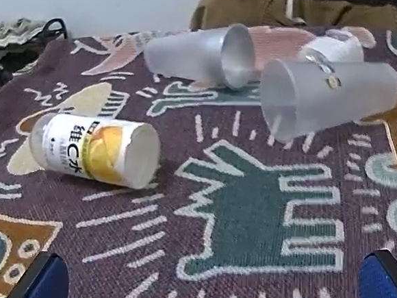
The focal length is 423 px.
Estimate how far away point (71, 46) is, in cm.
70.5
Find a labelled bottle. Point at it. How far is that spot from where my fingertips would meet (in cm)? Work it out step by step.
Where the fingertips would meet: at (215, 258), depth ≈ 12.9 cm
Labelled bottle: at (99, 149), depth ≈ 37.8 cm
Ahead = object depth − fingertip depth = 37.8 − 12.9 = 24.9 cm
Right of the fingertips ≈ -10.3 cm
Down from the fingertips ≈ -3.1 cm
Straight-line distance = √(ahead² + right² + down²) = √(24.9² + (-10.3)² + (-3.1)²) = 27.1 cm
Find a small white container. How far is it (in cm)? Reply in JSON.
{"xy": [332, 49], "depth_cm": 49.9}
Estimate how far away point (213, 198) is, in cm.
38.2
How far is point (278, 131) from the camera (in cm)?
44.8
